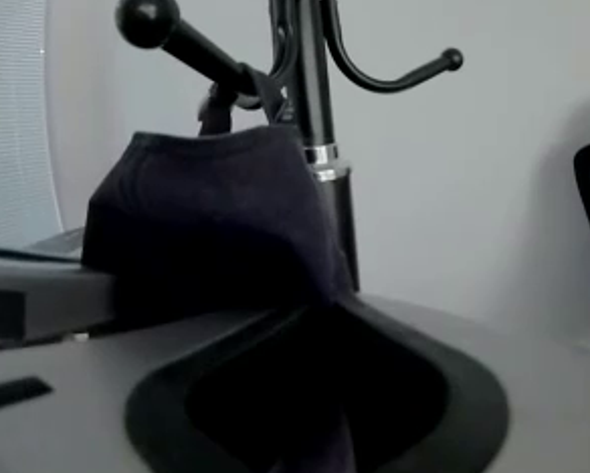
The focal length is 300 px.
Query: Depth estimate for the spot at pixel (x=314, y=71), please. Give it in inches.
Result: 6.9 inches
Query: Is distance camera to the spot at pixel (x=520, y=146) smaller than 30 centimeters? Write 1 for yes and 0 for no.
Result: 0
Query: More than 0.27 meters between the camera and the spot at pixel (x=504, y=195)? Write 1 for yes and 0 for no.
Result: 1
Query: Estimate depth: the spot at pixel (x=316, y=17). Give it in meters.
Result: 0.162 meters
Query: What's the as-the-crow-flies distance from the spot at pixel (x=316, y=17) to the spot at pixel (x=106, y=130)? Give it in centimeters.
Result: 151.4 centimeters
